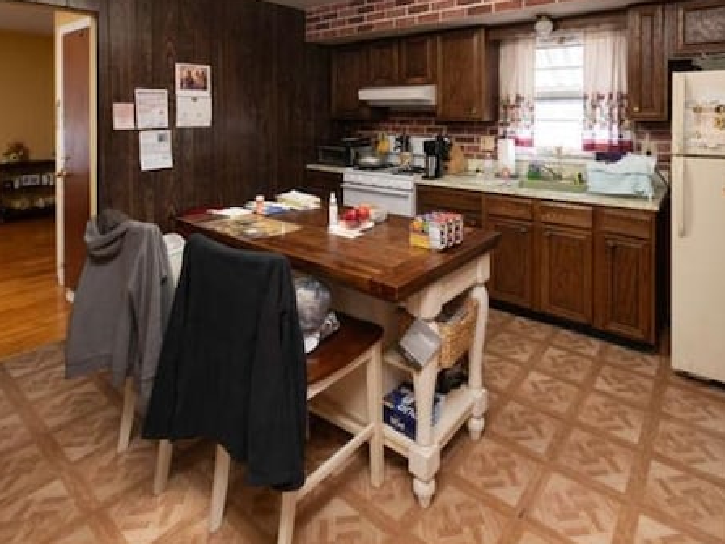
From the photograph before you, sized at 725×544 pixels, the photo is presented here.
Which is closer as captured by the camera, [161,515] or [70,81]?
[161,515]

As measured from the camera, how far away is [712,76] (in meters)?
2.46

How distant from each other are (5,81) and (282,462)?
24.9ft

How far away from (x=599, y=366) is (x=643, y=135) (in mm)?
1631

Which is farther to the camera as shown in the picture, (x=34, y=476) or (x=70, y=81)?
(x=70, y=81)

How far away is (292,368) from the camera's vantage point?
5.10 ft

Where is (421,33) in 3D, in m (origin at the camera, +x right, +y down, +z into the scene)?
(0.48, -1.90, 4.27)

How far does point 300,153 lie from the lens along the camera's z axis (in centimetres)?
498

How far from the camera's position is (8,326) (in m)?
3.81

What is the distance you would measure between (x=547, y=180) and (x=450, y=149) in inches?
35.1

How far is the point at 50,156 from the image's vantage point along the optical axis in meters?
7.65

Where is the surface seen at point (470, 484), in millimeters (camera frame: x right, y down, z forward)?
(414, 810, 2078)

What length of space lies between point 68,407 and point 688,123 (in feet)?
10.8

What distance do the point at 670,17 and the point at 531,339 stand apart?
82.4 inches

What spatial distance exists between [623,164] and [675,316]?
97cm

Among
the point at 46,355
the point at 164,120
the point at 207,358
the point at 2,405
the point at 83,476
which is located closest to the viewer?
the point at 207,358

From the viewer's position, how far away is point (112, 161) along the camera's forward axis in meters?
3.77

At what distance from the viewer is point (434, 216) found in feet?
6.94

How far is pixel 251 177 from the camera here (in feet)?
15.2

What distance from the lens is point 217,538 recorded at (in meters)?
1.87

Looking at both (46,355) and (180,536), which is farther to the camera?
(46,355)

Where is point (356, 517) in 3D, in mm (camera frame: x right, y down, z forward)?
(-15, 854, 1933)

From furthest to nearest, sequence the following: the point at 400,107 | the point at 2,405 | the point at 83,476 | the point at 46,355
1. the point at 400,107
2. the point at 46,355
3. the point at 2,405
4. the point at 83,476
